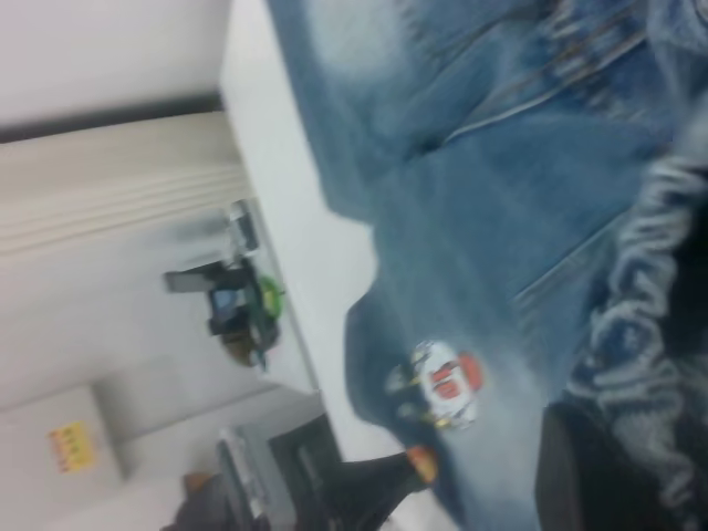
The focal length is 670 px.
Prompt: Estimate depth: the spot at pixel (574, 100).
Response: The camera is 23.1 centimeters from the spot at pixel (574, 100).

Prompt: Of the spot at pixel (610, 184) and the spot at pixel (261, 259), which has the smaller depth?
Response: The spot at pixel (610, 184) is closer to the camera.

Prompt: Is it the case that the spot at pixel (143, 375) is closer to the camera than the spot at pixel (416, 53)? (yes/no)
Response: No

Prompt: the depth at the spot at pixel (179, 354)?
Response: The camera is 337.3 centimeters from the spot at pixel (179, 354).

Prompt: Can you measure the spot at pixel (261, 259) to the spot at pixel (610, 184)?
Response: About 180.5 centimeters.

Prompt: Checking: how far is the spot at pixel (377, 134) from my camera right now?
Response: Around 41.1 centimeters.

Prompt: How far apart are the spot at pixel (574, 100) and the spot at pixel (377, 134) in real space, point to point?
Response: It's about 19.1 centimeters.

